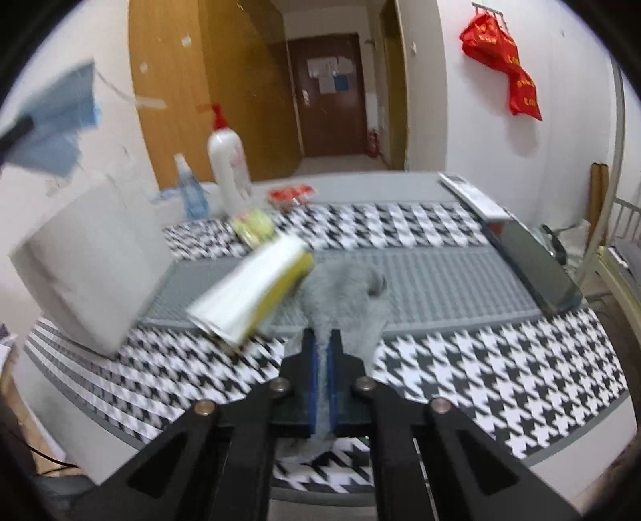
Q: What's farther from the viewpoint: the spray bottle located at (192, 192) or the houndstooth tablecloth located at (481, 381)?
A: spray bottle
Q: What's farther from the viewpoint: the grey fuzzy cloth located at (345, 293) or the pump bottle located at (228, 168)?
A: pump bottle
Q: What's farther from the viewpoint: the remote located at (477, 196) or pixel (523, 332)?
A: remote located at (477, 196)
